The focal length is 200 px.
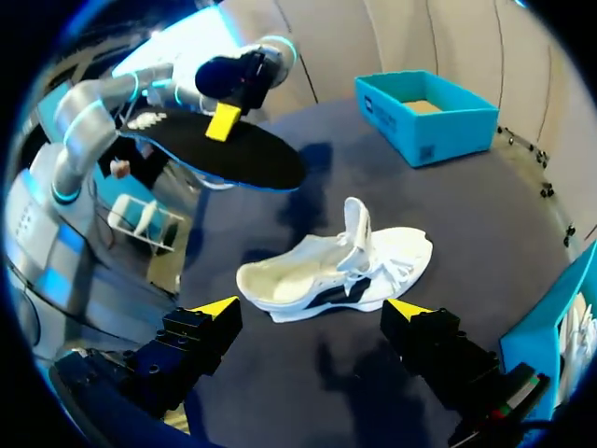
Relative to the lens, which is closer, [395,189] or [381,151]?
[395,189]

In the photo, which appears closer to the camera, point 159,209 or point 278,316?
point 278,316

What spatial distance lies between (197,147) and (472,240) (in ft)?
1.43

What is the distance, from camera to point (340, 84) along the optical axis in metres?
1.41

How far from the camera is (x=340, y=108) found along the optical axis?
0.67m

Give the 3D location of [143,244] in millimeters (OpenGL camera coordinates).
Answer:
(-2056, -174, -1732)

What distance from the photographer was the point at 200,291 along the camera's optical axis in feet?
1.28

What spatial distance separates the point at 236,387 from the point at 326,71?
2.01m

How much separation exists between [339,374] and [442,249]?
10.63 inches

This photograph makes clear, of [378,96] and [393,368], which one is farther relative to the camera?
[378,96]

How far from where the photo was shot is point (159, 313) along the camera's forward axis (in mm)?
527

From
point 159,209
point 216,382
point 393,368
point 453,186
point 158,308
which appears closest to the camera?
point 393,368

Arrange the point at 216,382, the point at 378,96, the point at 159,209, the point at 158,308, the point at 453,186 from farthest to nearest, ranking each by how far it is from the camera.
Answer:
1. the point at 159,209
2. the point at 158,308
3. the point at 378,96
4. the point at 453,186
5. the point at 216,382

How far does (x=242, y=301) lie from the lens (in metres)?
0.35

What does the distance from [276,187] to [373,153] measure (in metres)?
0.39

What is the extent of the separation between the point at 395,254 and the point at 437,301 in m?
0.12

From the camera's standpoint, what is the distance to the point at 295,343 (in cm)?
28.3

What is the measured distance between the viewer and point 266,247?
40.5cm

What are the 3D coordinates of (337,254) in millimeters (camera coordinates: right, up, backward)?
(36, -35, -277)

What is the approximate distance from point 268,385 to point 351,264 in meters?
0.26

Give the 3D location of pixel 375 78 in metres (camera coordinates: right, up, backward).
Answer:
(0.221, 0.525, -0.508)

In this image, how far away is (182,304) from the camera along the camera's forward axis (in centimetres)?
38.4

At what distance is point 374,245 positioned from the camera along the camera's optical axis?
24.3cm
